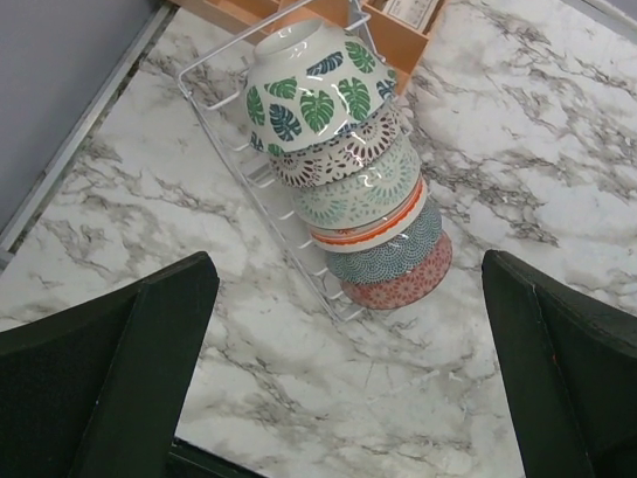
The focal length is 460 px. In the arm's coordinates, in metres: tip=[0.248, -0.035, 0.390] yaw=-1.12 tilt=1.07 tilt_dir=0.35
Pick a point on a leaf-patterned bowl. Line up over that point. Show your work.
Leaf-patterned bowl: at (316, 81)
Going straight down, the gripper lands at: (302, 280)
Error right in the image ≈ -0.003 m
Error up in the image ≈ 0.120 m
Image right, in the arm's axes = (cos(yaw), sin(yaw)) = (cos(-1.12), sin(-1.12)) = (0.436, -0.900)
Image up, in the arm's axes = (-sin(yaw), cos(yaw)) = (0.900, 0.436)
Move = error right * image right + error up * image up = -0.003 * (0.436, -0.900) + 0.120 * (0.900, 0.436) = (0.107, 0.055) m
Target = tip + move = (0.248, -0.035) + (0.107, 0.055) = (0.355, 0.020) m
Distance to move = sqrt(0.107^2 + 0.055^2) = 0.120 m
Lined up already (within 0.02 m)? 0.120 >= 0.02, so no
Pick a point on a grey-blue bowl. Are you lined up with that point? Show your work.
Grey-blue bowl: at (396, 256)
Going straight down, the gripper lands at: (302, 280)
Error right in the image ≈ 0.072 m
Error up in the image ≈ 0.017 m
Image right, in the arm's axes = (cos(yaw), sin(yaw)) = (cos(-1.12), sin(-1.12)) = (0.436, -0.900)
Image up, in the arm's axes = (-sin(yaw), cos(yaw)) = (0.900, 0.436)
Move = error right * image right + error up * image up = 0.072 * (0.436, -0.900) + 0.017 * (0.900, 0.436) = (0.047, -0.057) m
Target = tip + move = (0.248, -0.035) + (0.047, -0.057) = (0.295, -0.092) m
Distance to move = sqrt(0.047^2 + (-0.057)^2) = 0.074 m
Lined up (within 0.02 m)? 0.074 >= 0.02, so no
